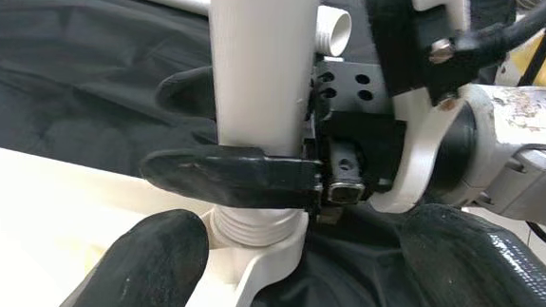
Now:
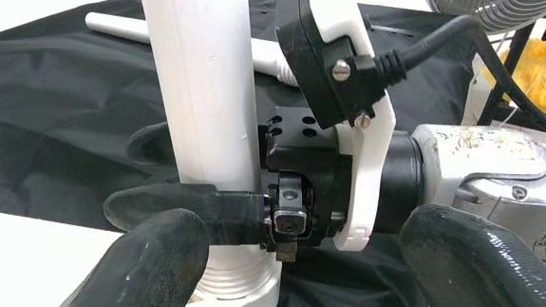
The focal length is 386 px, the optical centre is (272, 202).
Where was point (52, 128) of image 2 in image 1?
[80, 82]
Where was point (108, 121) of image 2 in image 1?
[135, 77]
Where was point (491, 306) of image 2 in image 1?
on the gripper
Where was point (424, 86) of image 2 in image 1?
hidden
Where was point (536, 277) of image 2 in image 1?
on the gripper
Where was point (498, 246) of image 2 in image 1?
on the gripper
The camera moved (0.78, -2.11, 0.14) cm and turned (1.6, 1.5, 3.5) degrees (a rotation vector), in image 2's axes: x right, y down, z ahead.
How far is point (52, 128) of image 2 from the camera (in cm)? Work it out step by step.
Same point in image 1: (80, 82)
Lens distortion: small
Without the rotation = (80, 82) rotated by (-1.6, -1.5, -3.5) degrees = (62, 104)
Shift in y = 104 - 128 = -24 px
Pixels from centre = 104 - 202 = -98 px
Depth = (focal length * move down - pixels from centre * move ahead) / shift = (386 * (-2.11) - (-98) * 0.14) / (-24) = (-814.46 - (-13.72)) / (-24) = -800.74 / (-24) = 33.4 cm
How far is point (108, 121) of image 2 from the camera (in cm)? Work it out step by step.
Same point in image 1: (135, 77)
Lens distortion: small
Without the rotation = (135, 77) rotated by (-1.6, -1.5, -3.5) degrees = (118, 97)
Shift in y = 97 - 121 = -24 px
Pixels from centre = 97 - 202 = -105 px
Depth = (focal length * move down - pixels from centre * move ahead) / shift = (386 * (-2.11) - (-105) * 0.14) / (-24) = (-814.46 - (-14.7)) / (-24) = -799.76 / (-24) = 33.3 cm
